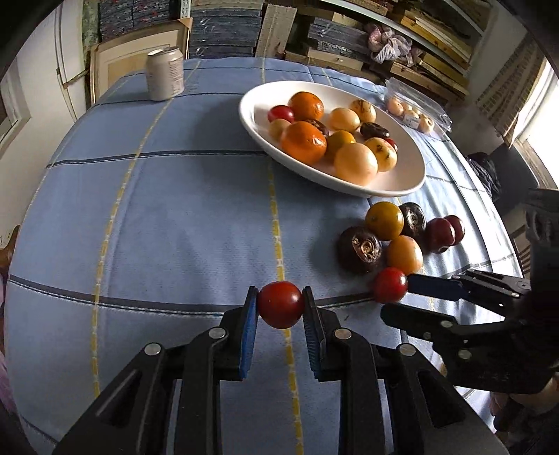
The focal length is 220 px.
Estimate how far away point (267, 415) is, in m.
0.112
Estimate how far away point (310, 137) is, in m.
0.182
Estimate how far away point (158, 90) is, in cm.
24.0
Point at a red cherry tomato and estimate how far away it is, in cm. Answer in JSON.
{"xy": [280, 305], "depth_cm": 10.6}
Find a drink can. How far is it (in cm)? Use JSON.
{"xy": [165, 74], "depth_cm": 22.0}
